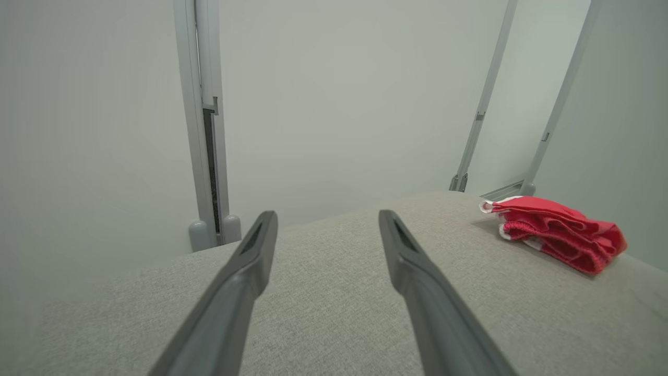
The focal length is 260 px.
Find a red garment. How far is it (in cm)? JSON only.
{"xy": [581, 241], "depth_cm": 29.2}
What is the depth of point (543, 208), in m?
0.320
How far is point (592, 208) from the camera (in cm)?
88.0
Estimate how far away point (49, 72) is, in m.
0.355
